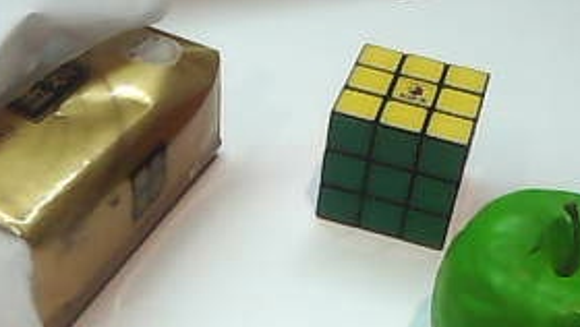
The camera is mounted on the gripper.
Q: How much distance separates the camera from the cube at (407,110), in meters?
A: I'd say 0.377m.
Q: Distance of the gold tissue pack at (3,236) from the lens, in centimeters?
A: Roughly 30.6cm.
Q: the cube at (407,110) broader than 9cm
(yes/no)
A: no
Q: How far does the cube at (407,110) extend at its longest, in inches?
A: around 3.1in
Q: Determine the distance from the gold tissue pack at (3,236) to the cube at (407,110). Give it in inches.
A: About 6.4in, straight-line.
